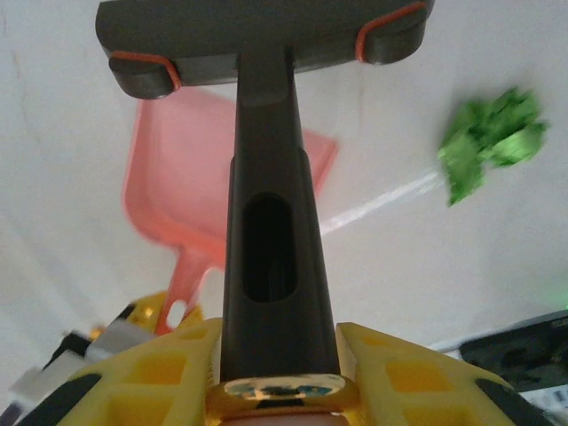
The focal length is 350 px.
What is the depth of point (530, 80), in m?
0.203
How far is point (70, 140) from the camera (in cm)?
28.6
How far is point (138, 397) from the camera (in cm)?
6.1
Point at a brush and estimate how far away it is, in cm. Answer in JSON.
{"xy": [266, 222], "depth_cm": 7.9}
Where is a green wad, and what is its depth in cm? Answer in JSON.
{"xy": [490, 140], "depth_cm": 20.2}
